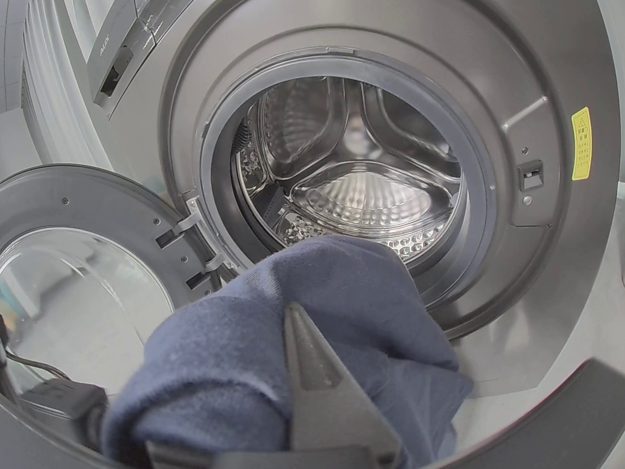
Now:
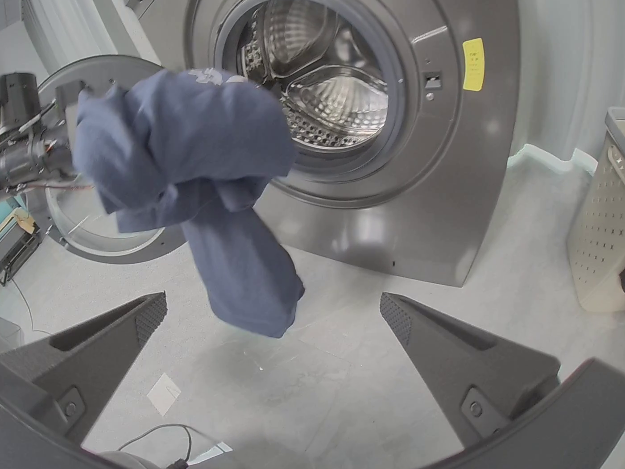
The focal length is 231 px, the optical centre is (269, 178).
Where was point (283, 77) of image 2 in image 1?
[285, 179]
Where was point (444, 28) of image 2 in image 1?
[544, 99]
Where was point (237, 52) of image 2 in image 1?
[232, 159]
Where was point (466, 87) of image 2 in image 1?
[575, 177]
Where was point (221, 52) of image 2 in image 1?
[209, 162]
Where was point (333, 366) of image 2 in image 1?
out of view
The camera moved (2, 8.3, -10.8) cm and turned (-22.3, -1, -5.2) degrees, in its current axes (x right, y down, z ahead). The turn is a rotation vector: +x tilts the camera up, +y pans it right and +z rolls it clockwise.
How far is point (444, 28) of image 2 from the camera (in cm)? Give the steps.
Same point in image 1: (544, 99)
Lens distortion: too large to triangulate
Estimated depth ≈ 17.1 cm
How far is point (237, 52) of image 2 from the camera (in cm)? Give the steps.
Same point in image 1: (232, 159)
Lens distortion: too large to triangulate
Estimated depth ≈ 39.4 cm
